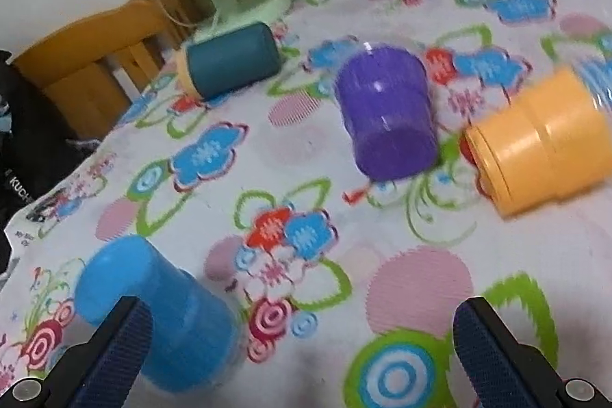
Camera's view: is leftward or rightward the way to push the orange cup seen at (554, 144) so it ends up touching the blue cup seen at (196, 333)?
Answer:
Leftward.
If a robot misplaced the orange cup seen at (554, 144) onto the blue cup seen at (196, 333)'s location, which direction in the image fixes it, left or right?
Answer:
Right.
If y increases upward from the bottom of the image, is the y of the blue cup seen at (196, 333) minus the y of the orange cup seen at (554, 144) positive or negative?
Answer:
Negative.
